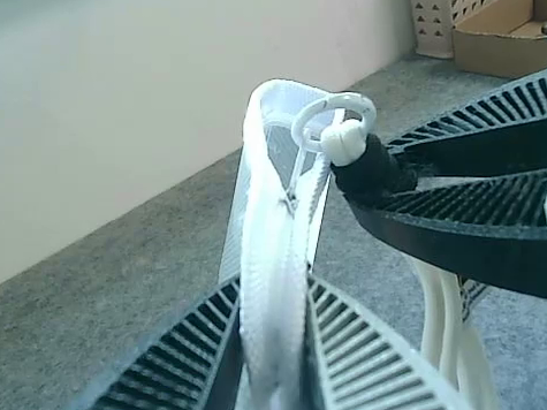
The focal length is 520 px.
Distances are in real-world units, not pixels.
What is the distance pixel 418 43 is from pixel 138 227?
0.518 meters

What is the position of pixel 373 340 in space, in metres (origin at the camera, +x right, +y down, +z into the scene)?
(0.019, 0.026, 0.099)

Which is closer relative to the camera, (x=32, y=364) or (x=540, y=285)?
(x=540, y=285)

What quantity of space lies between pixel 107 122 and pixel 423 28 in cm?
48.7

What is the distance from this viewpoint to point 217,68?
625mm

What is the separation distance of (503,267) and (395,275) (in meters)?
0.277

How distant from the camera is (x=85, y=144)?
560mm

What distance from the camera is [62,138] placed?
0.544 metres

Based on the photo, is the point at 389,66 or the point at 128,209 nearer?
the point at 128,209

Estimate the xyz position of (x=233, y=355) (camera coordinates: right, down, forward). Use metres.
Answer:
(-0.008, 0.031, 0.108)

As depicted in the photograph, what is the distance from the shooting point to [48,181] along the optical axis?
0.549 m

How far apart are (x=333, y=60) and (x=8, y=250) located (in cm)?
47.4

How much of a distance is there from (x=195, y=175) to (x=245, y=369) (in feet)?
1.771

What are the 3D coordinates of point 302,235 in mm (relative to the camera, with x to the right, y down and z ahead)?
(7, 7, 122)

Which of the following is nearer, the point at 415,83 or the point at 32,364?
the point at 32,364

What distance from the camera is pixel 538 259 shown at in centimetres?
11.8

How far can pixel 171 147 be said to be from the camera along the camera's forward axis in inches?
24.40

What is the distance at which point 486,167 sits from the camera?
0.160 meters

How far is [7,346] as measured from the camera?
1.458 ft

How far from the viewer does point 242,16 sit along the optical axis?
0.623 meters

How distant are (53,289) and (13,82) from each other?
7.95 inches

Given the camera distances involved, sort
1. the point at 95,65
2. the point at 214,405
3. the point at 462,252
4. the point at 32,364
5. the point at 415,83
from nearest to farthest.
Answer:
the point at 214,405 < the point at 462,252 < the point at 32,364 < the point at 95,65 < the point at 415,83

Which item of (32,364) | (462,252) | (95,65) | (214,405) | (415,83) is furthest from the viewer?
(415,83)
